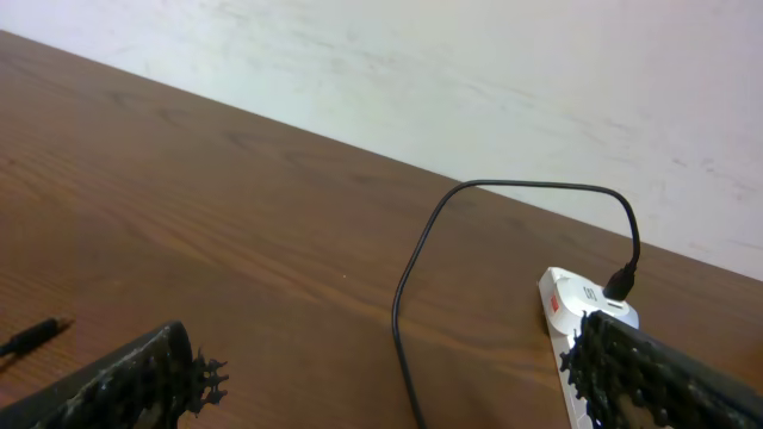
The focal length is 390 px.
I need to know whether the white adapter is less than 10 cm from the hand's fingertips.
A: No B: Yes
A
